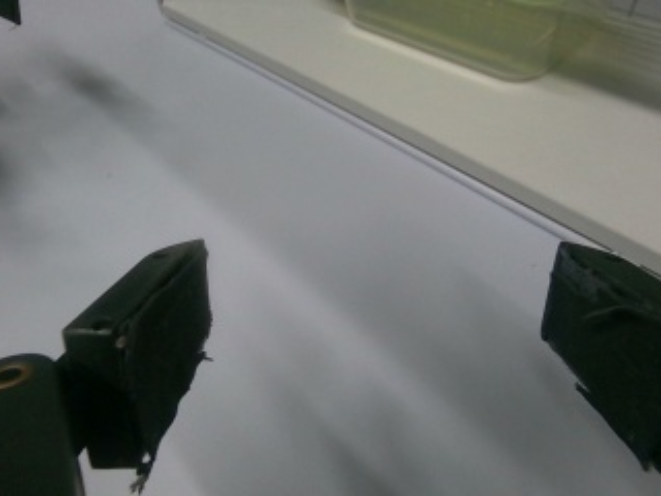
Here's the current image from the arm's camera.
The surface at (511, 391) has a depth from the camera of 0.142 m.
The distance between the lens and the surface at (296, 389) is 0.150 m.
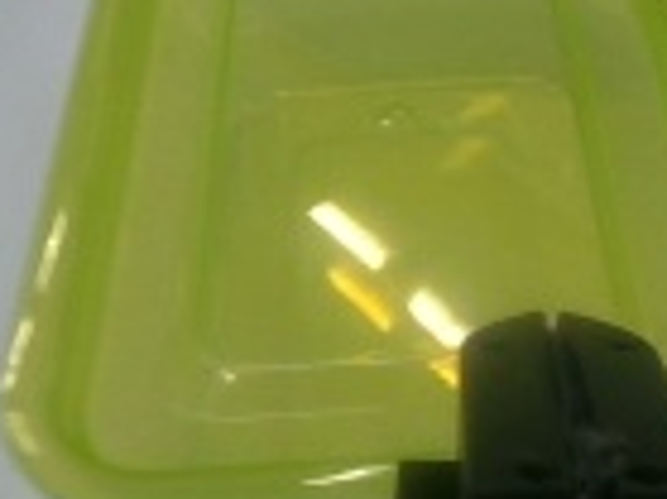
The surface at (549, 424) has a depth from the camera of 0.085 m.
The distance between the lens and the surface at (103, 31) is 0.200 m.
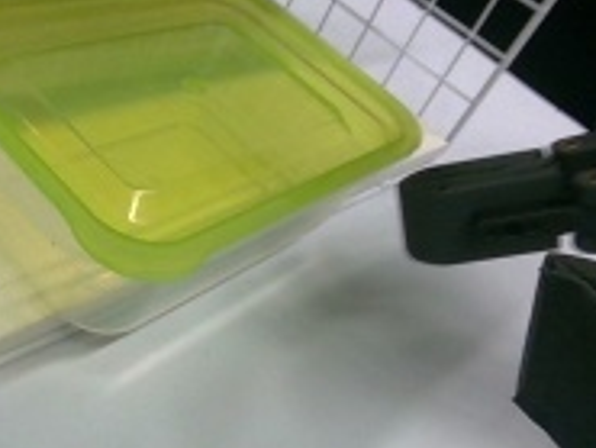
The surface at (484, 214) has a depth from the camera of 0.198 m.
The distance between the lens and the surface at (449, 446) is 0.249 m.
